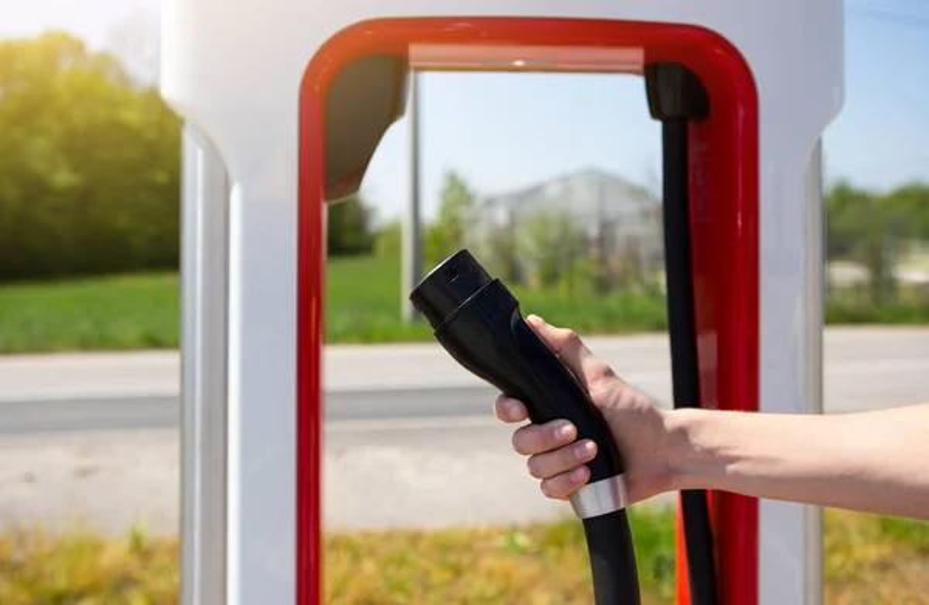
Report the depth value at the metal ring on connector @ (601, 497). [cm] 117.3 centimetres
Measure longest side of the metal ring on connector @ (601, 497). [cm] 4.4 centimetres
